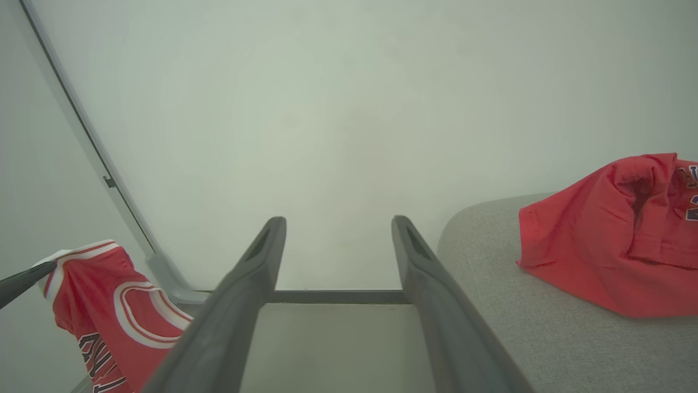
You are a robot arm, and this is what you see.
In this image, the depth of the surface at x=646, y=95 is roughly 0.422 m.
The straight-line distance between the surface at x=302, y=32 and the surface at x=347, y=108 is 0.156 m.
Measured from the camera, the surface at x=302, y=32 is 0.497 m away.
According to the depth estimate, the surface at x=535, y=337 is 0.257 m from the camera.
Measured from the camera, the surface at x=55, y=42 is 0.602 m away.
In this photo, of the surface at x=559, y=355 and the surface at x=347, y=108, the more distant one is the surface at x=347, y=108.
